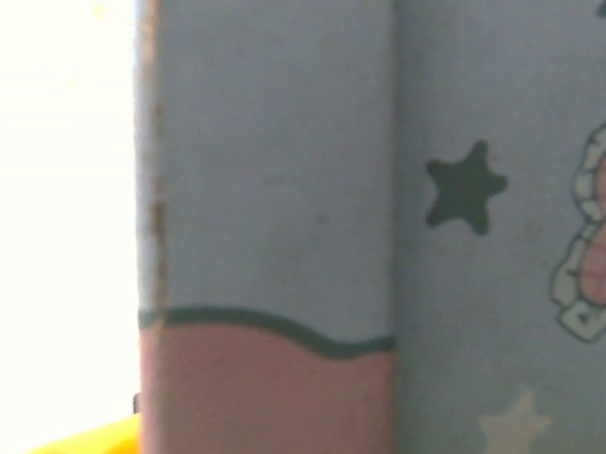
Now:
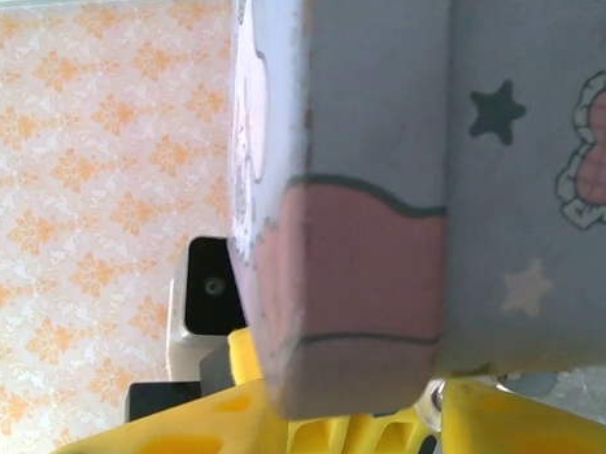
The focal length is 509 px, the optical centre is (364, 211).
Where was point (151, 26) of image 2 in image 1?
out of view
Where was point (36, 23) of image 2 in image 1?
out of view
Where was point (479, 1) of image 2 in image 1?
moved
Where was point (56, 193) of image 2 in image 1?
[71, 40]
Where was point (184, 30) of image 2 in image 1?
out of view
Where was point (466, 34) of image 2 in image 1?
moved
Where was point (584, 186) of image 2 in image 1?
moved
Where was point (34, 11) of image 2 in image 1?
out of view
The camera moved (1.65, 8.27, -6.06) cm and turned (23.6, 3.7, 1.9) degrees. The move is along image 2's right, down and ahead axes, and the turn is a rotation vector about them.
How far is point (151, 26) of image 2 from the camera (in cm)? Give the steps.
Same point in image 1: out of view, so can't triangulate
Depth by eye ~ 73.0 cm
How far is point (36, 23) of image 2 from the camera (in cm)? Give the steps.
Same point in image 1: out of view, so can't triangulate
Depth by eye ~ 69.2 cm
